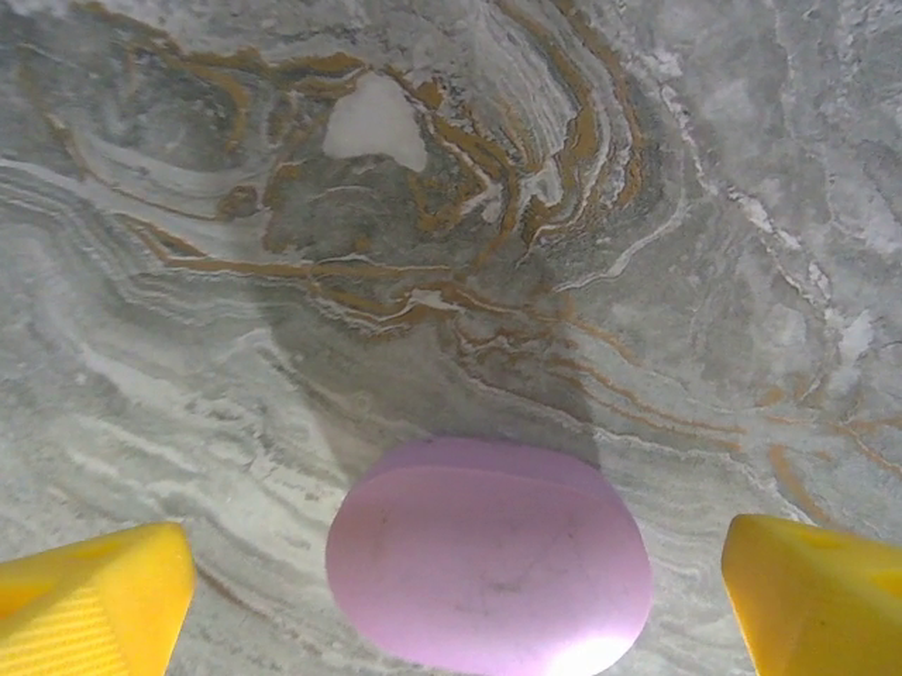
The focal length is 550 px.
**For this image, determine the depth of the pink case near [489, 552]. Give it in centimetres. Roughly is fine.**
10 centimetres

